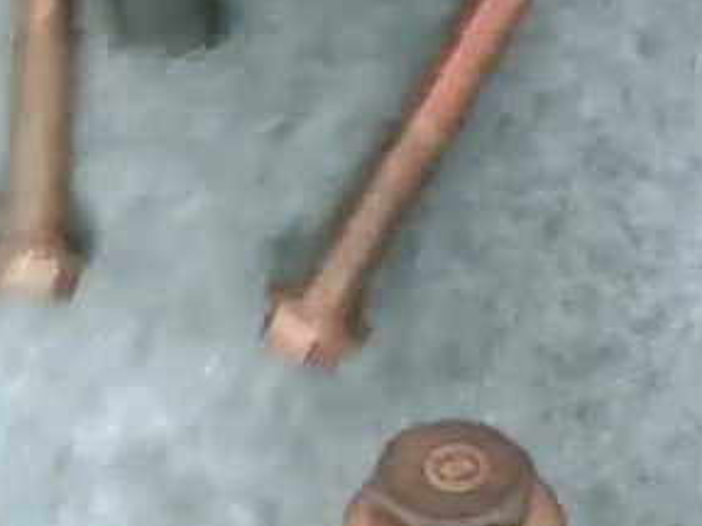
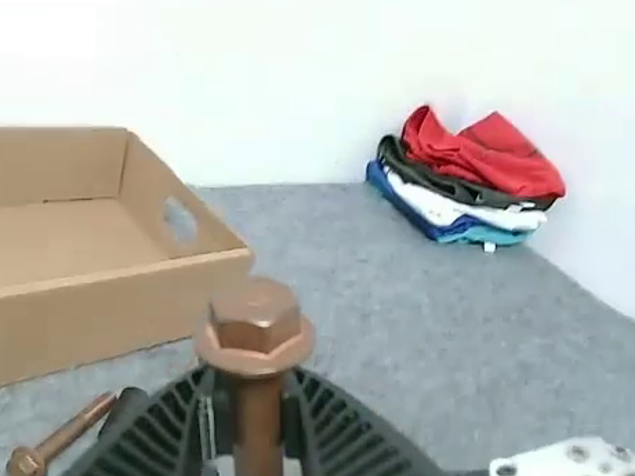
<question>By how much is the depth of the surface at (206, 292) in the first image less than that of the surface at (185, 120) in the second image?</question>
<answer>37.7 cm</answer>
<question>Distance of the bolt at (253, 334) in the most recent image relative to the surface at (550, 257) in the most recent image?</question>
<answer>About 72.5 cm</answer>
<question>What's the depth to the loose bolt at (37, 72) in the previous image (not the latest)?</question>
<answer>About 19.8 cm</answer>
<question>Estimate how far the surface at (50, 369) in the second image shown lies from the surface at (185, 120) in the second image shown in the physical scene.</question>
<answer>About 30.3 cm</answer>
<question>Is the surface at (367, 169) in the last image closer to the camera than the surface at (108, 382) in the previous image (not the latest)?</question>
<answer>Nope</answer>
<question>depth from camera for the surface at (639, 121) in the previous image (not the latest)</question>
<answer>About 19.2 cm</answer>
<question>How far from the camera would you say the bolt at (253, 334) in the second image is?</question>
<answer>About 10.3 cm</answer>
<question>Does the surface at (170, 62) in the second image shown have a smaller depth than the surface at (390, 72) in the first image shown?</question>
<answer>Nope</answer>
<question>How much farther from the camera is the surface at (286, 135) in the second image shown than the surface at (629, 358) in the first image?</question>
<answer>47.5 cm</answer>
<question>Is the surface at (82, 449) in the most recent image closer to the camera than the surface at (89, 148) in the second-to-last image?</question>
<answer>Nope</answer>
